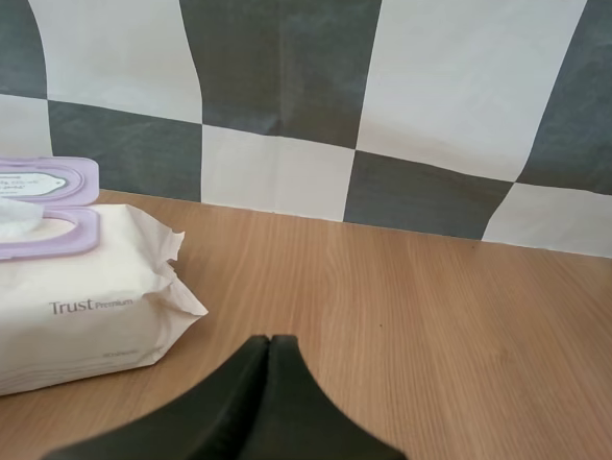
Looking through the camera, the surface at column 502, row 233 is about 43.5 cm away.
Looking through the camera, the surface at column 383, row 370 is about 28.5 cm away.
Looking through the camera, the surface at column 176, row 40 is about 35.3 cm away.
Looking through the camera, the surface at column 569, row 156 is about 36.5 cm away.
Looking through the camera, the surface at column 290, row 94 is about 36.7 cm away.
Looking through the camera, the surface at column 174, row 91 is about 39.0 cm away.
